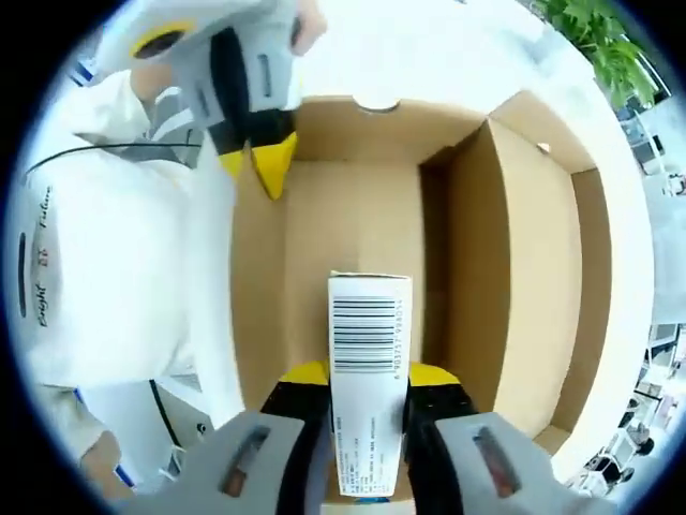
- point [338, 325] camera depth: 7.4 cm
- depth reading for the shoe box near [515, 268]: 10.8 cm
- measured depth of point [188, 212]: 19.1 cm
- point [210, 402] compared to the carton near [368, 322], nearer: the carton near [368, 322]
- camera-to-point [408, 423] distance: 6.8 cm
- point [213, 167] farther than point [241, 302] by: 8.1 cm
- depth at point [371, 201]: 19.7 cm
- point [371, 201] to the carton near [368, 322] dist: 14.4 cm
